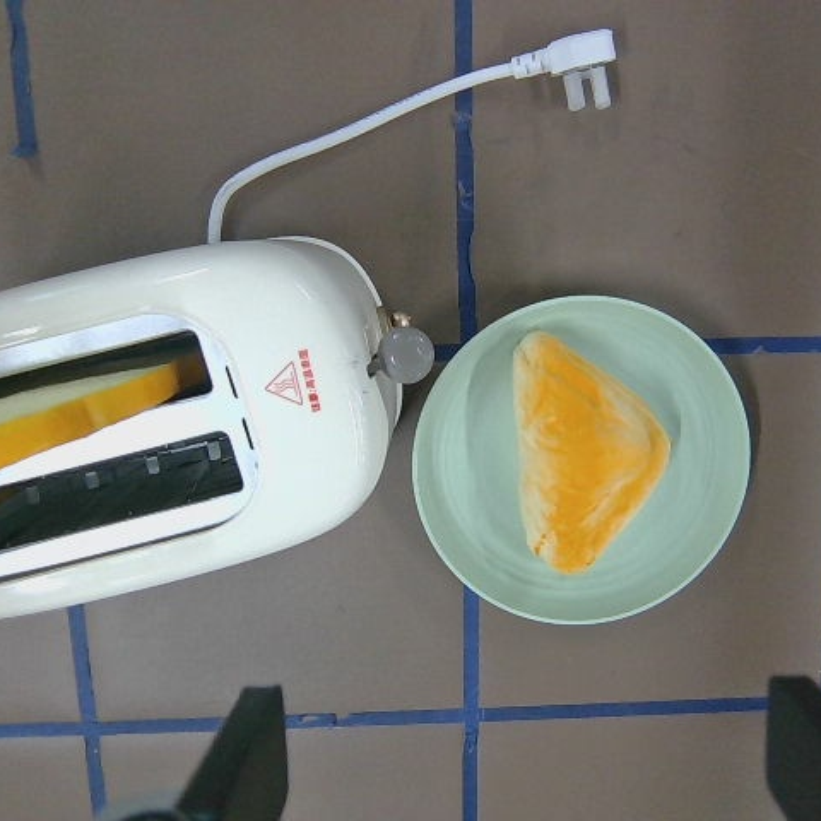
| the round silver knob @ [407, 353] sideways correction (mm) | left: 35 |
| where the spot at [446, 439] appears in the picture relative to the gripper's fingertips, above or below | above |
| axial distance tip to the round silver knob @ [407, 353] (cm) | 18 |
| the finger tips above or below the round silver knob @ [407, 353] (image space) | below |
